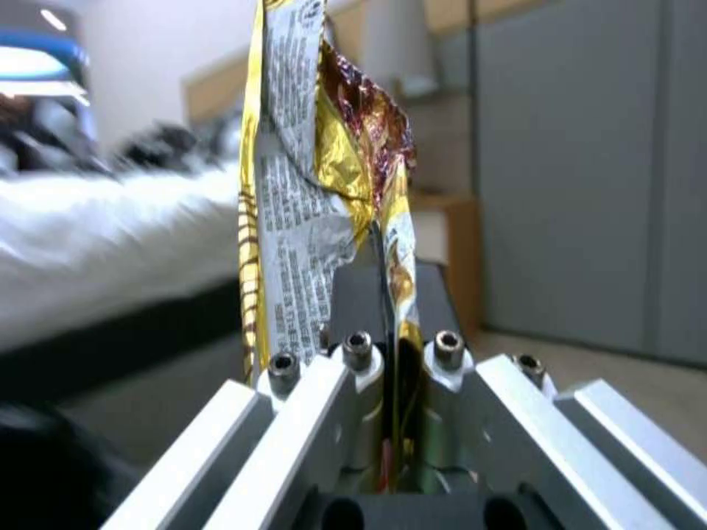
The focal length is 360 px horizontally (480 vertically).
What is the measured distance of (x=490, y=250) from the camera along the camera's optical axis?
1423mm

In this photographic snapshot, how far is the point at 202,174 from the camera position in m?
0.977

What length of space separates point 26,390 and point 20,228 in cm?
23.9

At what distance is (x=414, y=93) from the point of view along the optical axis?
1.446m

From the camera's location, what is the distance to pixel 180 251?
2.847 feet

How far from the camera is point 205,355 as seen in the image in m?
0.941

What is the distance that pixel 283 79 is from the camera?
15.2 cm

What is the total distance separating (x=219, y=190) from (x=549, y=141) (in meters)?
1.084

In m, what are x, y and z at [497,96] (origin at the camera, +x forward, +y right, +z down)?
(1.311, 0.523, -0.472)

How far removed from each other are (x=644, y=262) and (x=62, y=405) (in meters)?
1.592

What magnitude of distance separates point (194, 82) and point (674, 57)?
235.4cm

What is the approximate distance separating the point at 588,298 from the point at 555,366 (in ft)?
0.753

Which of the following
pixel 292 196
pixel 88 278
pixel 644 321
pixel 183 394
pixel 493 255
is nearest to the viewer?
pixel 292 196

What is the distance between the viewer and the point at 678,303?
109.4 cm

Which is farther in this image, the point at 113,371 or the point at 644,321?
the point at 644,321

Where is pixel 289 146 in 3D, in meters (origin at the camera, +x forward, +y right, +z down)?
(0.149, -0.027, -0.038)

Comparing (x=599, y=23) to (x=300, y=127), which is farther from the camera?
(x=599, y=23)

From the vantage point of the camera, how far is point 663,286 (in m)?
1.112

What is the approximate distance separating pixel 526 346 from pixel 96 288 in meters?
1.337

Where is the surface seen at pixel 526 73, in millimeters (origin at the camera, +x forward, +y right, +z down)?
(1240, 599, -508)

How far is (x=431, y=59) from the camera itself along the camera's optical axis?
1315 millimetres

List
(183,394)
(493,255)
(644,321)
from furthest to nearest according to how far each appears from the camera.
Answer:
1. (493,255)
2. (644,321)
3. (183,394)
